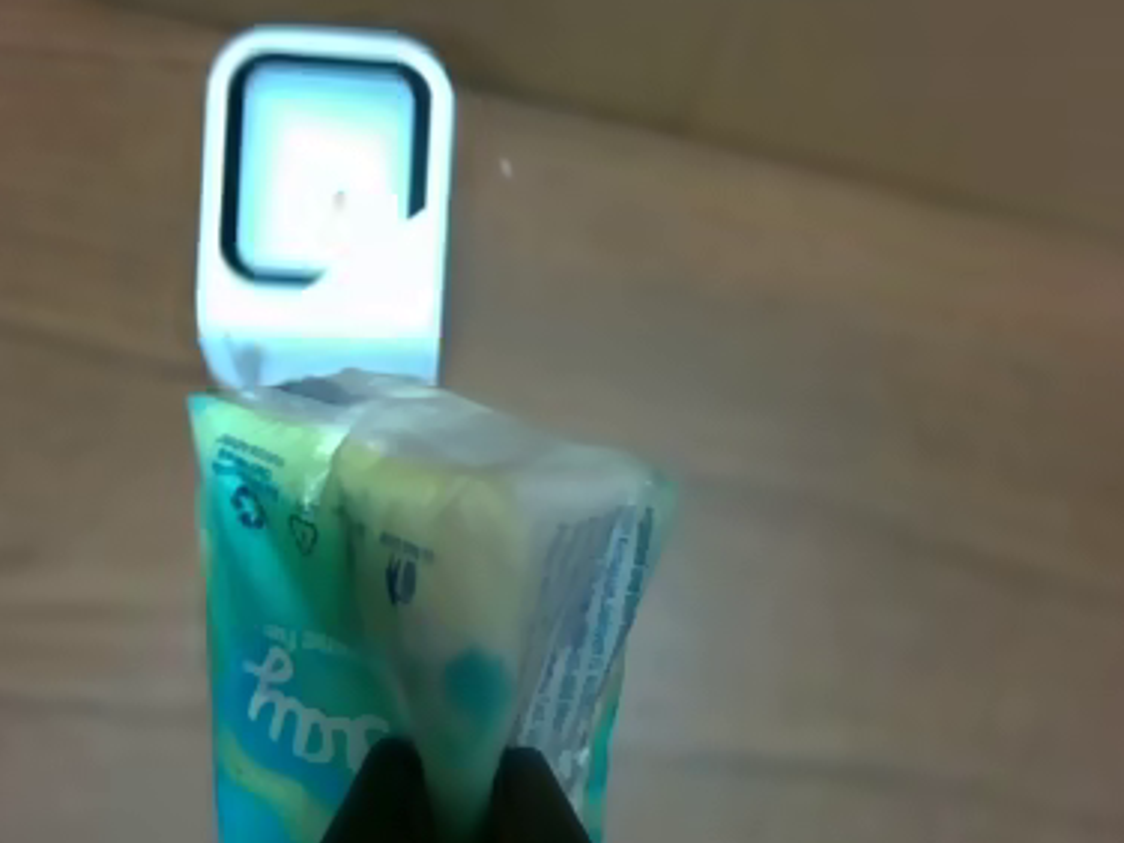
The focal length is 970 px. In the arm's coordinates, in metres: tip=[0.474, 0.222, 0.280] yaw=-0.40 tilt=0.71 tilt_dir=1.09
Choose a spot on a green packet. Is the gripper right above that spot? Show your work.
Green packet: pixel (405, 626)
Where the gripper would land: (483, 795)
Error right in the image ≈ -0.008 m
Error up in the image ≈ 0.015 m
Image right, in the arm's axes = (cos(yaw), sin(yaw)) = (cos(-0.40), sin(-0.40)) = (0.921, -0.389)
Image up, in the arm's axes = (-sin(yaw), cos(yaw)) = (0.389, 0.921)
Move = error right × image right + error up × image up = -0.008 × (0.921, -0.389) + 0.015 × (0.389, 0.921) = (-0.002, 0.017) m
Goal = tip + move = (0.474, 0.222) + (-0.002, 0.017) = (0.472, 0.239) m
Distance to move = √((-0.002)² + 0.017²) = 0.017 m
Lined up (within 0.02 m)? 0.017 < 0.02, so yes
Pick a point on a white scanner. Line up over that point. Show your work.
White scanner: pixel (324, 207)
Where the gripper would land: (483, 795)
Error right in the image ≈ -0.045 m
Error up in the image ≈ 0.184 m
Image right, in the arm's axes = (cos(yaw), sin(yaw)) = (cos(-0.40), sin(-0.40)) = (0.921, -0.389)
Image up, in the arm's axes = (-sin(yaw), cos(yaw)) = (0.389, 0.921)
Move = error right × image right + error up × image up = -0.045 × (0.921, -0.389) + 0.184 × (0.389, 0.921) = (0.030, 0.187) m
Goal = tip + move = (0.474, 0.222) + (0.030, 0.187) = (0.504, 0.409) m
Distance to move = √(0.030² + 0.187²) = 0.189 m
Lined up to begin with (within 0.02 m)? 0.189 ≥ 0.02, so no
